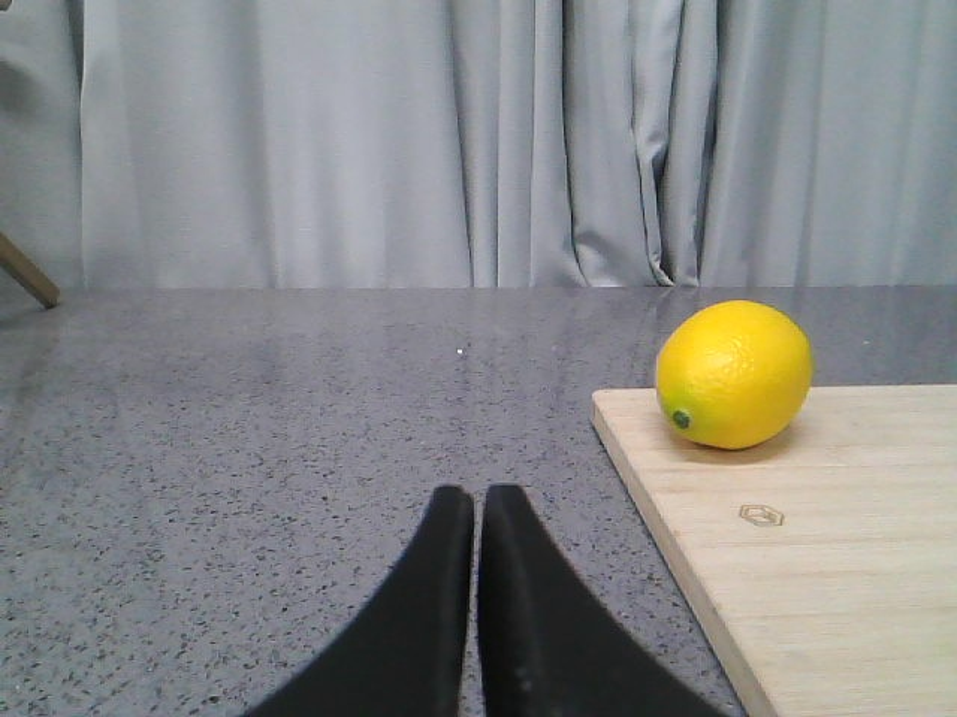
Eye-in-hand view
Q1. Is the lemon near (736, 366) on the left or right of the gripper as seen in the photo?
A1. right

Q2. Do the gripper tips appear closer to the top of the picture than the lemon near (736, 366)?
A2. no

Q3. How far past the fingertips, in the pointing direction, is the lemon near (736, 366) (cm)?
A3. 20.3

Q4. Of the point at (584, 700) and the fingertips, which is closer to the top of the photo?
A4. the fingertips

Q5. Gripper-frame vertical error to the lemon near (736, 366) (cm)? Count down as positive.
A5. 5.9

